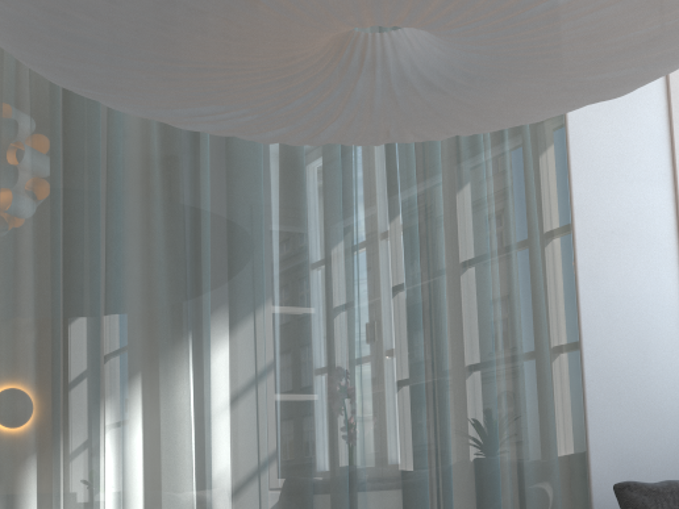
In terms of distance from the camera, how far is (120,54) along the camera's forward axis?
1947mm

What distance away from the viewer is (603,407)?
141 inches

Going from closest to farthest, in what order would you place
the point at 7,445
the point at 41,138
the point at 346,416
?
the point at 7,445 → the point at 41,138 → the point at 346,416

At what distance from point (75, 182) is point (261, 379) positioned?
689 millimetres

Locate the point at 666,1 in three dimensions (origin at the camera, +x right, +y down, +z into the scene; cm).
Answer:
(51, -39, 184)

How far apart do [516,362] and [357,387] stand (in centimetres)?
56

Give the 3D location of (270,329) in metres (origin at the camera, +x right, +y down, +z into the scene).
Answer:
(-0.18, 0.20, 3.11)

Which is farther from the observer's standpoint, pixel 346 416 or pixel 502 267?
pixel 502 267

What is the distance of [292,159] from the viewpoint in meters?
3.25

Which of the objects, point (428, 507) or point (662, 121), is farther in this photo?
point (662, 121)

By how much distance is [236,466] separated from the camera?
298 cm

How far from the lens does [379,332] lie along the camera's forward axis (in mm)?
3264

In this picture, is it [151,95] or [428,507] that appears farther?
[428,507]

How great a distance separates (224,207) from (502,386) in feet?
3.25

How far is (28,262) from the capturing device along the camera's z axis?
284cm

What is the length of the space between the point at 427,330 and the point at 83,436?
104cm

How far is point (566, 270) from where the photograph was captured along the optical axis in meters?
3.63

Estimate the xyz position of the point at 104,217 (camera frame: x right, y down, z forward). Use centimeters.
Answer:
(-59, -9, 295)

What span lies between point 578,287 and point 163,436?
4.74 ft

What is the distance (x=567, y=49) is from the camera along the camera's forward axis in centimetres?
196

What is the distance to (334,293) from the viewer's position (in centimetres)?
322

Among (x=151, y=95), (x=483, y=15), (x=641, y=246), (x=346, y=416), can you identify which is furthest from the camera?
(x=641, y=246)

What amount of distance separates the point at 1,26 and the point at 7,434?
112 cm
